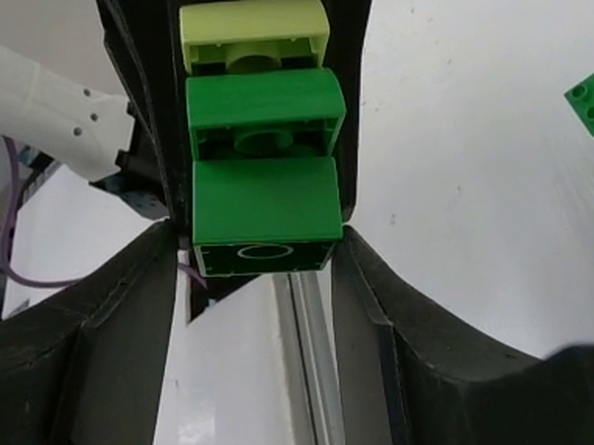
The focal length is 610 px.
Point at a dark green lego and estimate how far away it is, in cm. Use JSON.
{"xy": [276, 114], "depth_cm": 12.3}
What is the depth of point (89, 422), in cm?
7.5
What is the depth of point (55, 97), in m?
0.468
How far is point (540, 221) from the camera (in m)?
0.379
